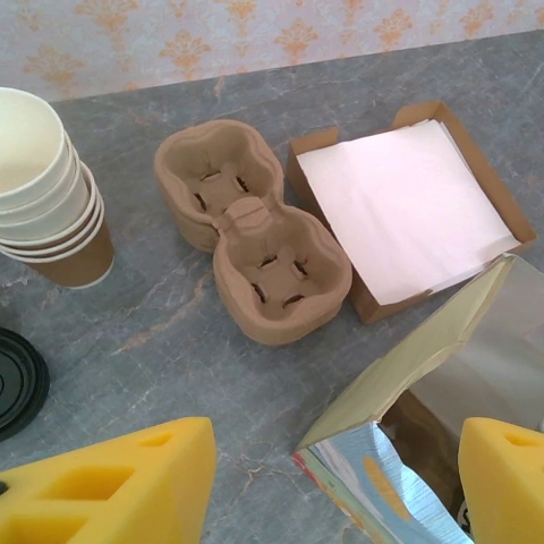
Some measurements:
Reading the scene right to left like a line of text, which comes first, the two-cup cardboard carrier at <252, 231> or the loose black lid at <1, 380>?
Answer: the two-cup cardboard carrier
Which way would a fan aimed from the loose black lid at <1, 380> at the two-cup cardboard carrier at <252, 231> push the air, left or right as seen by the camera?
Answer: right
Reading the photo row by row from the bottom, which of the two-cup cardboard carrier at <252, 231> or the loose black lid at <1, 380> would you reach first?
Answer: the loose black lid
